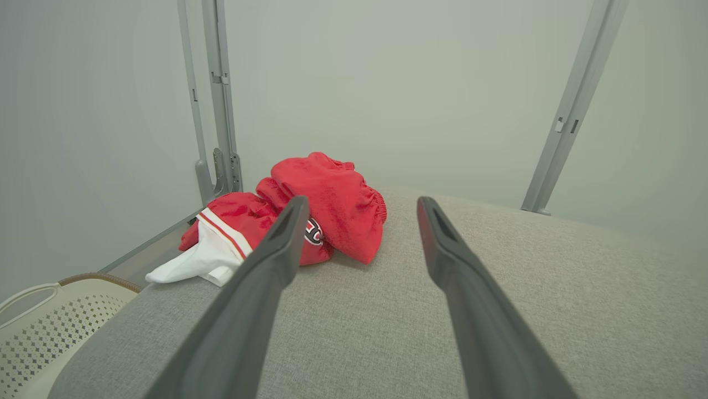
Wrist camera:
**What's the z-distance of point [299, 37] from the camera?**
roughly 76.8 cm

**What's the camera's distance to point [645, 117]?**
roughly 62.1 cm

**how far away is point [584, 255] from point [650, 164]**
roughly 55.4 cm

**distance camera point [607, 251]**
roughly 38.1 cm

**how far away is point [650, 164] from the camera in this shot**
roughly 65.7 cm

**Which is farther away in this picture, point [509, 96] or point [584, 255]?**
point [509, 96]

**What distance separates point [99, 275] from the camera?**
roughly 54.7 cm

